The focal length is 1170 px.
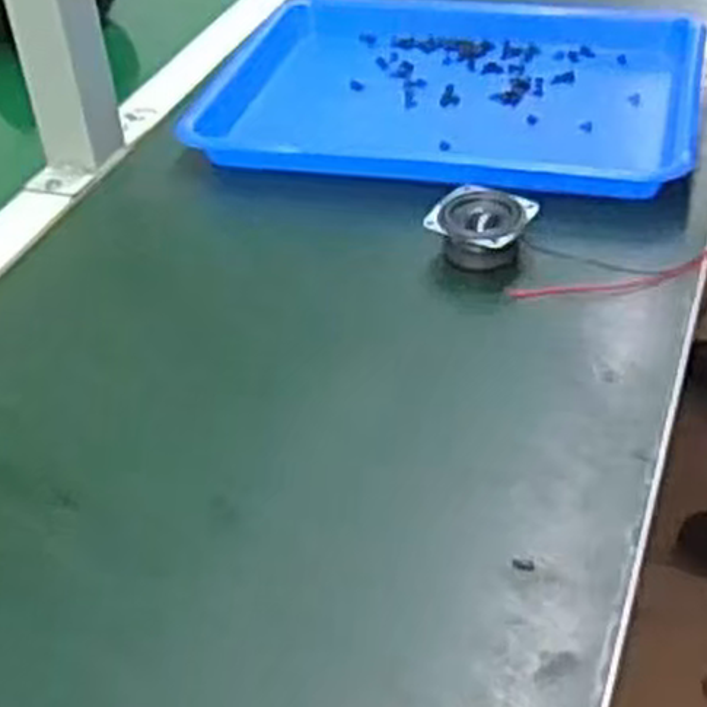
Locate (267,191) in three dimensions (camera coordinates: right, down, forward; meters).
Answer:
(-0.056, -0.106, 0.757)

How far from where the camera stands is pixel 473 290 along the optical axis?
65.2 cm

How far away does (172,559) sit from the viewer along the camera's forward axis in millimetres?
527

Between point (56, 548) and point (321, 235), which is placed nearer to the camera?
point (56, 548)

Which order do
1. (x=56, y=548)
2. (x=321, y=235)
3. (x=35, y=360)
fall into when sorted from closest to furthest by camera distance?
1. (x=56, y=548)
2. (x=35, y=360)
3. (x=321, y=235)

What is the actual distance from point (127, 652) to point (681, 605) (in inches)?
41.95

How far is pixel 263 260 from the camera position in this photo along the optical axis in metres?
0.695

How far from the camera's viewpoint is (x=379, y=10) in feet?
3.117

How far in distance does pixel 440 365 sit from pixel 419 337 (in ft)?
0.087

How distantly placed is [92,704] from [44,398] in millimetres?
186

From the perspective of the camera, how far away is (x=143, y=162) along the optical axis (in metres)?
0.802

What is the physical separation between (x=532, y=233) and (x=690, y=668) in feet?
2.719

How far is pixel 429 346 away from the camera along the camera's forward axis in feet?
2.015

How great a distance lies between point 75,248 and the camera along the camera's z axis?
0.717m

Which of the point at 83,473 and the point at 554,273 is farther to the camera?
the point at 554,273

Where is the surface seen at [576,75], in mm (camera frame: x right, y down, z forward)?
(164, -205, 849)

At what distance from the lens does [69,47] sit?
738 millimetres

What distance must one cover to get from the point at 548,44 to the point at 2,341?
0.482m

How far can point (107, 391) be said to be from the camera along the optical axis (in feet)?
2.001

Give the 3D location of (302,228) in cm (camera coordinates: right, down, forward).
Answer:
(-3.2, -7.8, 72.1)

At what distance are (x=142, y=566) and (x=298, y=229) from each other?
267 mm

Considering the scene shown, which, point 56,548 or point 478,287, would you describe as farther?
point 478,287

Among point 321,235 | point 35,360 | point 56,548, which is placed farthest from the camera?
point 321,235
